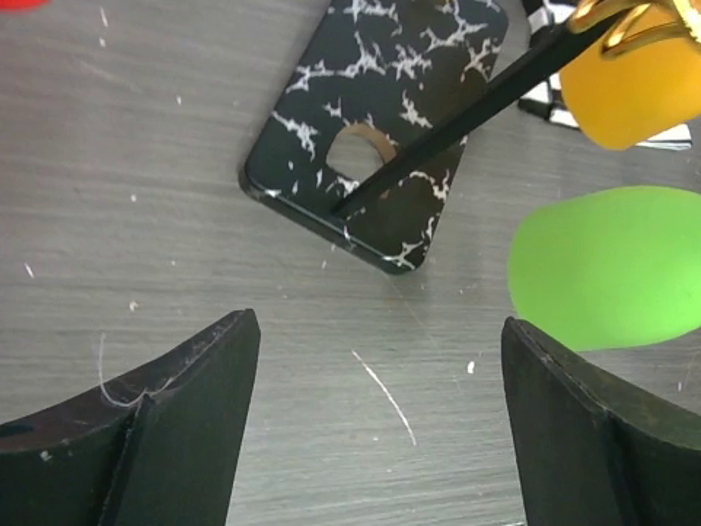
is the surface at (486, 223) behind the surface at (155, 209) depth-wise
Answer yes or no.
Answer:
yes
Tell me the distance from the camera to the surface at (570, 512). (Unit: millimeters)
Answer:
92mm
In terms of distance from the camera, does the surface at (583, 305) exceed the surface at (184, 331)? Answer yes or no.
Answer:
no
